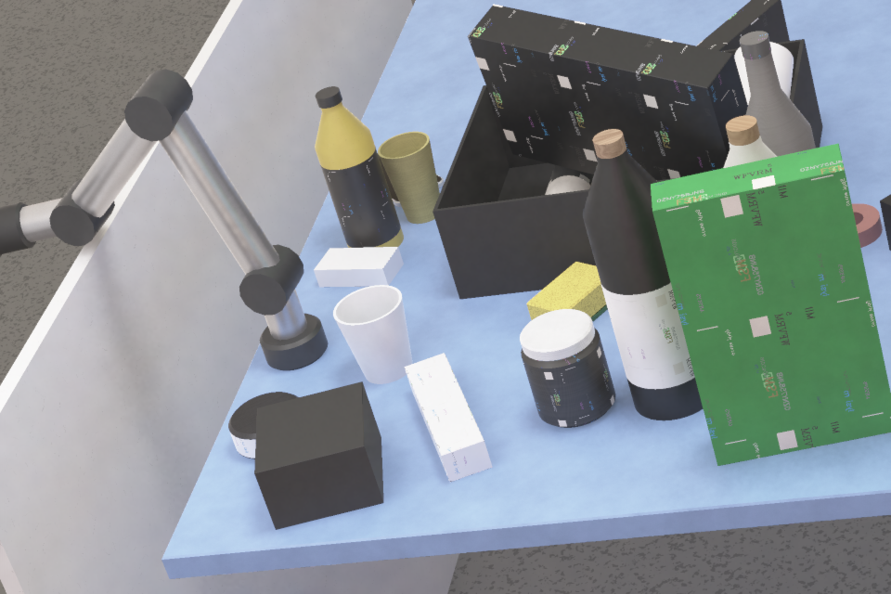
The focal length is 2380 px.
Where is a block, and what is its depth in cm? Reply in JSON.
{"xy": [358, 266], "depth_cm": 283.5}
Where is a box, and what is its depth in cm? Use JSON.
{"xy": [448, 418], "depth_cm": 248.6}
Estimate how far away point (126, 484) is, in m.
2.791
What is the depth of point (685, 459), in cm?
237.4
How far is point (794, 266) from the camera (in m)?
2.228
